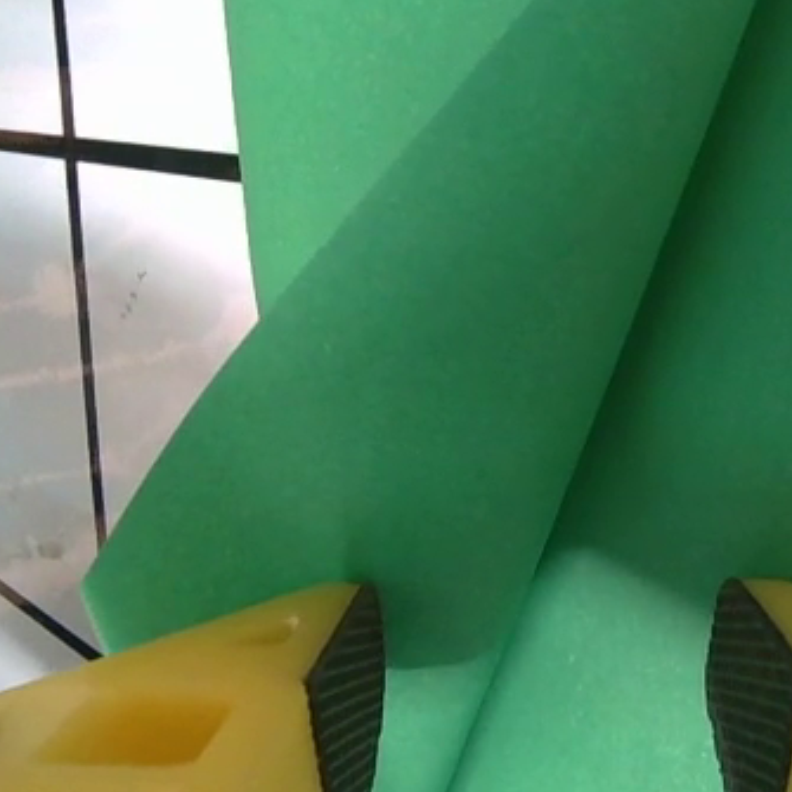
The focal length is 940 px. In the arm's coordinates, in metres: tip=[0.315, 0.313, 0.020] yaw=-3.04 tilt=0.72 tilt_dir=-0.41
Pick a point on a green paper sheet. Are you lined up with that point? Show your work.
Green paper sheet: at (500, 1)
Going straight down, the gripper lands at: (601, 597)
Gap right in the picture ≈ -0.009 m
Gap up in the picture ≈ 0.062 m
Picture right, in the arm's axes = (cos(yaw), sin(yaw)) = (cos(-3.04), sin(-3.04)) = (-0.995, -0.101)
Picture up, in the arm's axes = (-sin(yaw), cos(yaw)) = (0.101, -0.995)
Move = gap right · picture right + gap up · picture up = -0.009 · (-0.995, -0.101) + 0.062 · (0.101, -0.995) = (0.015, -0.061) m
Goal = tip + move = (0.315, 0.313) + (0.015, -0.061) = (0.330, 0.252) m
Length of the move = √(0.015² + (-0.061)²) = 0.063 m
Lined up (within 0.02 m)? 0.063 ≥ 0.02, so no
